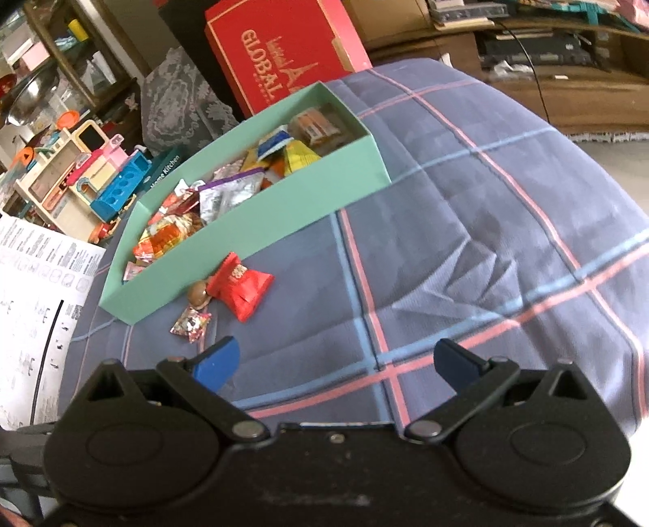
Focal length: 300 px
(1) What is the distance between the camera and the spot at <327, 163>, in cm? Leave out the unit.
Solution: 25.3
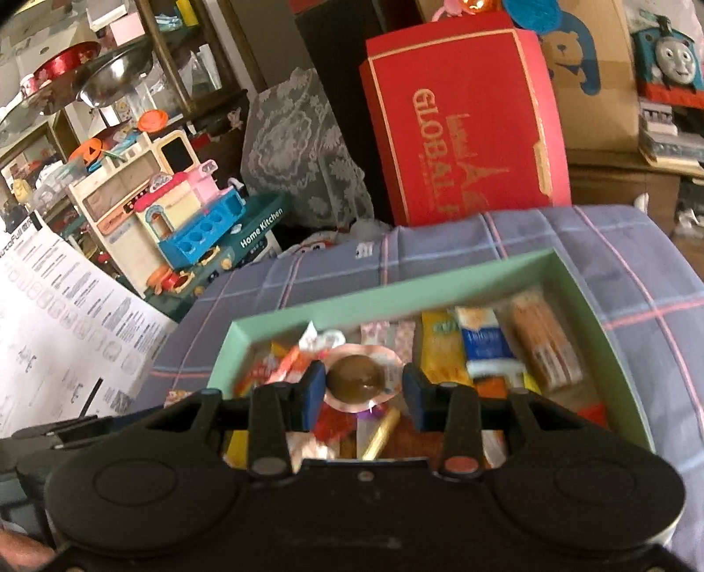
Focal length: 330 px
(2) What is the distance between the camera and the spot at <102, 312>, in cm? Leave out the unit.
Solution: 52.1
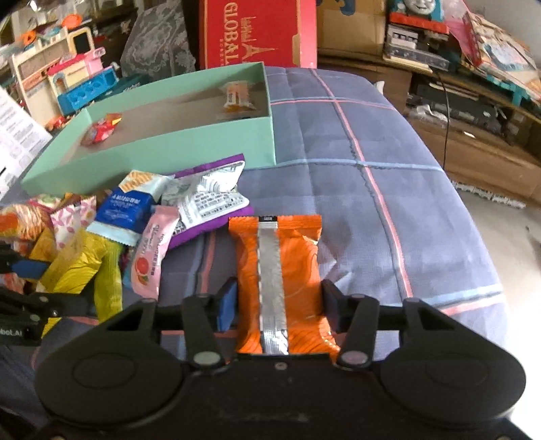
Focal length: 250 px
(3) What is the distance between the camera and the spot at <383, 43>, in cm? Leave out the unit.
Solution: 57.7
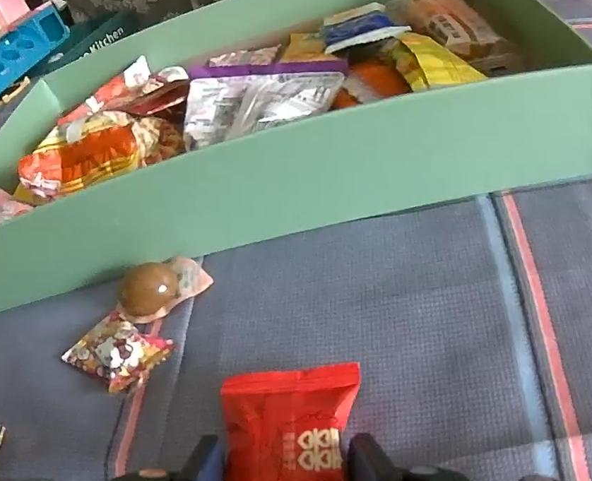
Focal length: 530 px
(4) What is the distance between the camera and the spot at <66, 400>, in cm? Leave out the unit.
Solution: 21.8
